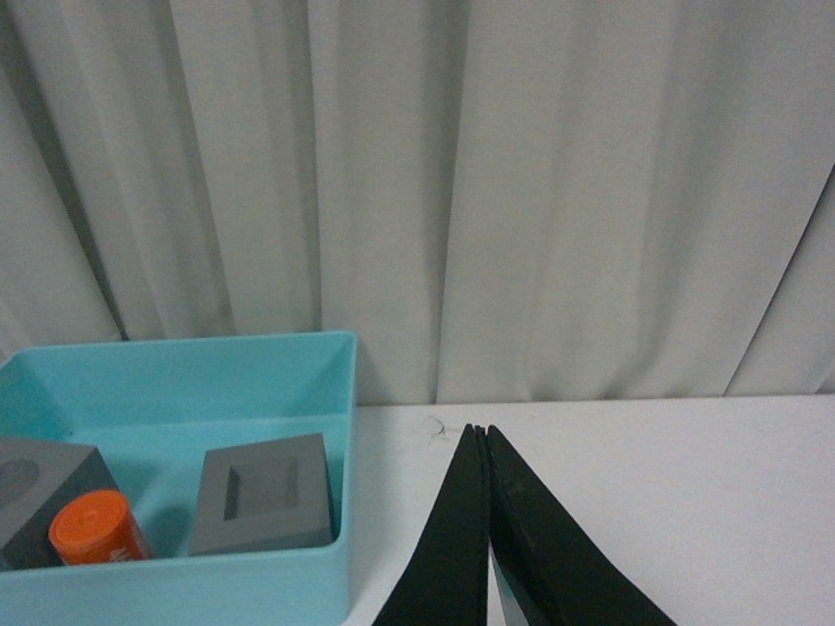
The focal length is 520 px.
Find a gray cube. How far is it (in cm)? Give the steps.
Position in the image: (265, 492)
Edge pixels: (198, 499), (328, 489)
Size in the image = sqrt((328 - 198)^2 + (499 - 489)^2) = 130 px
Real size: about 9.0 cm
Depth = focal length * real size / size in the image = 520 * 9.0 / 130 = 36.0 cm
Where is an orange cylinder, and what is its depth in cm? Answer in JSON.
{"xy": [94, 528], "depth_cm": 33.9}
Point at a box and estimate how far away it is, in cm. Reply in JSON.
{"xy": [274, 397], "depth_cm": 52.6}
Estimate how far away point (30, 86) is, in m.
0.393
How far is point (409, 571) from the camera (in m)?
0.065
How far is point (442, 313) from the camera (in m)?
0.489
